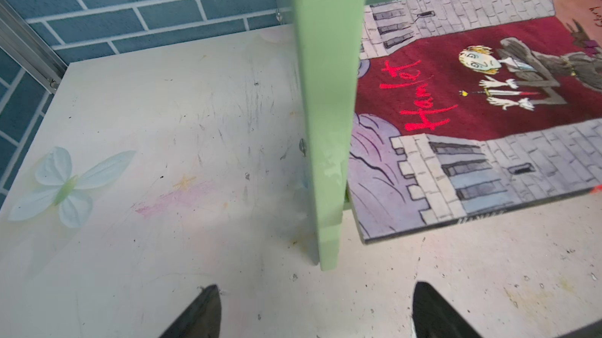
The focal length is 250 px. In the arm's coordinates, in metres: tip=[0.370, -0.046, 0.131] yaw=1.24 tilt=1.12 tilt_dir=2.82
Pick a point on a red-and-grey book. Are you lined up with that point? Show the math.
Red-and-grey book: at (493, 103)
Spot straight below the gripper: (317, 327)
Offset right in the picture ≈ 0.082 m
Offset up in the picture ≈ 0.066 m
Picture right, in the arm's axes = (cos(yaw), sin(yaw)) = (cos(1.24), sin(1.24)) = (0.325, 0.946)
Picture up, in the arm's axes = (-sin(yaw), cos(yaw)) = (-0.946, 0.325)
Move = offset right × picture right + offset up × picture up = 0.082 × (0.325, 0.946) + 0.066 × (-0.946, 0.325) = (-0.036, 0.099) m
Target = tip + move = (0.370, -0.046) + (-0.036, 0.099) = (0.334, 0.053) m
Distance to move = √((-0.036)² + 0.099²) = 0.105 m
Lined up (within 0.02 m)? 0.105 ≥ 0.02, so no
